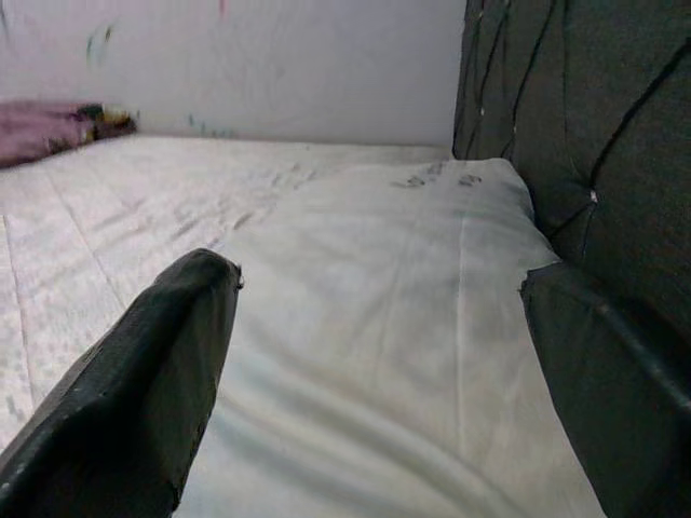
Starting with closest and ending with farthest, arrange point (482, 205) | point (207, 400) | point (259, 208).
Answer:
point (207, 400), point (482, 205), point (259, 208)

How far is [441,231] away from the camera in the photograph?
0.31m

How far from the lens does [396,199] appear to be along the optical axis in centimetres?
36.1

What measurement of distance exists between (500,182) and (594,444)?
41.0 cm

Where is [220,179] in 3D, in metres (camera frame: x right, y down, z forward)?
(-0.282, -0.173, 1.004)

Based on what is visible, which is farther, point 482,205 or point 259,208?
point 259,208

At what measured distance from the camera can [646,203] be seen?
28.1 cm

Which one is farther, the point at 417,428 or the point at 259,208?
the point at 259,208

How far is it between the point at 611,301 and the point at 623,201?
0.28 metres

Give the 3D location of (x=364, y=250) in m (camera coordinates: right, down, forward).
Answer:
(0.012, -0.003, 0.277)

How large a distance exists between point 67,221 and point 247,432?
750 millimetres

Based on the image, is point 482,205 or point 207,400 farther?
point 482,205

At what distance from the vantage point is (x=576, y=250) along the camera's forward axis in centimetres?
38.1

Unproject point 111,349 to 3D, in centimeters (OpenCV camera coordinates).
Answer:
(-3.3, 1.3, 6.2)

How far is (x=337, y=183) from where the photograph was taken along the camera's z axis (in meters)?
0.41

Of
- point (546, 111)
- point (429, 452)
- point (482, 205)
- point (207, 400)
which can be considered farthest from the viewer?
point (546, 111)

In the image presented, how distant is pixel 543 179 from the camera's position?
1.548 ft

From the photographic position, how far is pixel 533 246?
0.31m

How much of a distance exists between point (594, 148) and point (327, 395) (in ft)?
1.02

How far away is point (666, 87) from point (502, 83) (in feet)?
1.51

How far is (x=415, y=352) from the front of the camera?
198mm

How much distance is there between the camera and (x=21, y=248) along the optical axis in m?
0.66

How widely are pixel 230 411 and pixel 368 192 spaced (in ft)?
0.79
